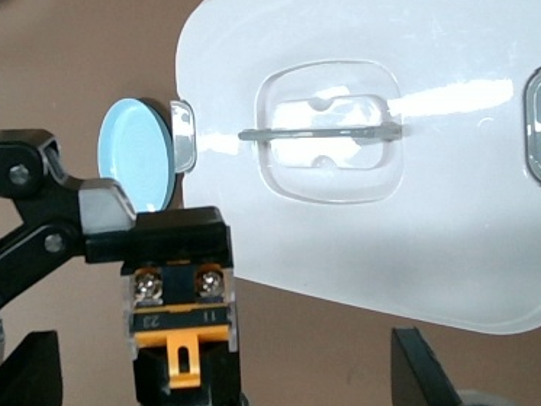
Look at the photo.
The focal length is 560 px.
Find the left/right offset of the switch at (180, 342) relative to the tips of the gripper. Round it.
Answer: 0.01 meters to the left
